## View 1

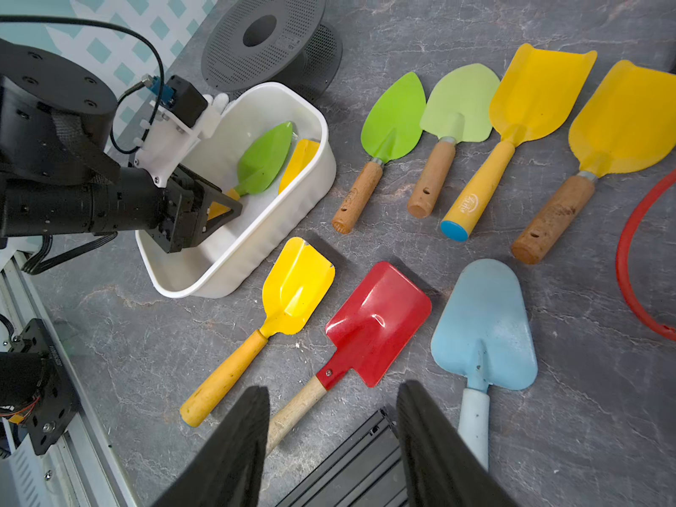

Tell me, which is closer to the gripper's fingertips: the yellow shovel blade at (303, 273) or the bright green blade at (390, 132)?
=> yellow shovel blade
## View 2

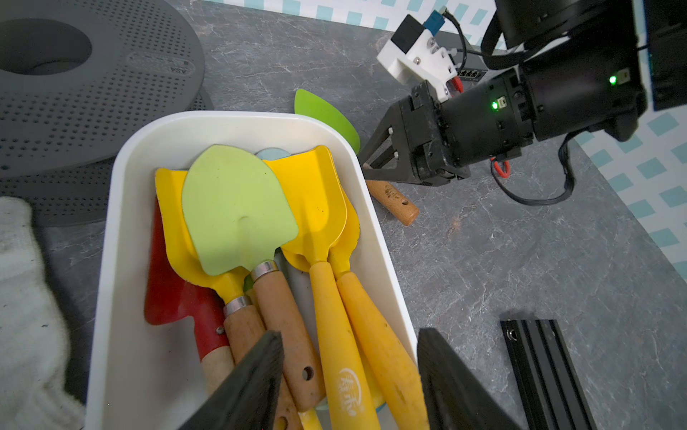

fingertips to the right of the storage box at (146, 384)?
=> Yes
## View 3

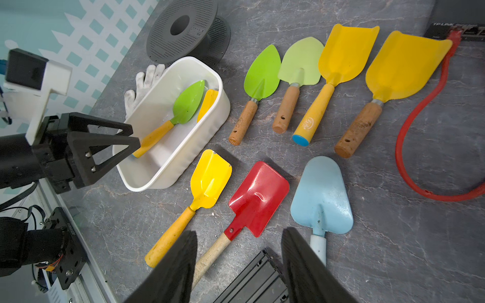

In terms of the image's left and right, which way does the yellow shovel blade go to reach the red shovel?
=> left
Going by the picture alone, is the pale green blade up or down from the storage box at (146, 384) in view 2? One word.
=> up
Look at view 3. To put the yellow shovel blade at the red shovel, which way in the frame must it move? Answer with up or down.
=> down
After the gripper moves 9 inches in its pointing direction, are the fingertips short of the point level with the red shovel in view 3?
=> No
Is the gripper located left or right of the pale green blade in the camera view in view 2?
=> right
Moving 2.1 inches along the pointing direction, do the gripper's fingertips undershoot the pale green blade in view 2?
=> Yes
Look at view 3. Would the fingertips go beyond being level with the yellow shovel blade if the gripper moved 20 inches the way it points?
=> Yes
